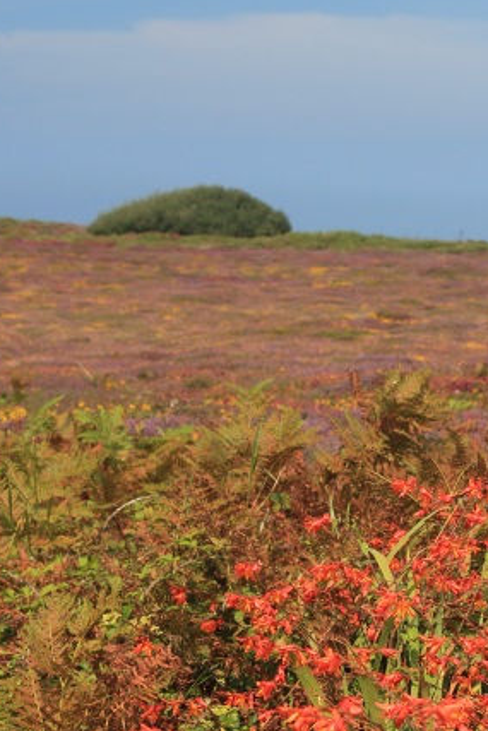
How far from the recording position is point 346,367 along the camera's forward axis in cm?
1697

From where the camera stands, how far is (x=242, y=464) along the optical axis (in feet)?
20.9

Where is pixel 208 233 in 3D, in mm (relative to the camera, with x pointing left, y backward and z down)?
(1286, -47849, -4728)

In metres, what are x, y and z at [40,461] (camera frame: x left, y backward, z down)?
(1.11, -7.12, 0.52)

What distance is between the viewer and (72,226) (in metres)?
49.2

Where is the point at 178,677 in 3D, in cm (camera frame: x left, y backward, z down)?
(24, -477, 115)

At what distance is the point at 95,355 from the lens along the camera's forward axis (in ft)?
66.9

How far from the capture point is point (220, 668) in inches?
196

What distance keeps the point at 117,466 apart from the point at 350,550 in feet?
7.98

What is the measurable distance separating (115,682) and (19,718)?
46 centimetres

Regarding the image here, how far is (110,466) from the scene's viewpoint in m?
7.45

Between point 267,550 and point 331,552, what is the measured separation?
10.8 inches

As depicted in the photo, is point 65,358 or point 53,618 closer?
point 53,618

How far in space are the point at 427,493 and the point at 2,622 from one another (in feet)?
5.79

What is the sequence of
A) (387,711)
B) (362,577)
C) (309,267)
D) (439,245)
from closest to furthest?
1. (387,711)
2. (362,577)
3. (309,267)
4. (439,245)

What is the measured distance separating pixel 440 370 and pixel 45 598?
10860 millimetres

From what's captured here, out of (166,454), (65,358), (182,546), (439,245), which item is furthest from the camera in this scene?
(439,245)

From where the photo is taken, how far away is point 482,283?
1266 inches

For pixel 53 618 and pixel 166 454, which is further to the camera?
pixel 166 454

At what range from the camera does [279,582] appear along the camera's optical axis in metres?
4.94

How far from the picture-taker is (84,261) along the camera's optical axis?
121ft

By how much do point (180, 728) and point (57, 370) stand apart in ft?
47.3
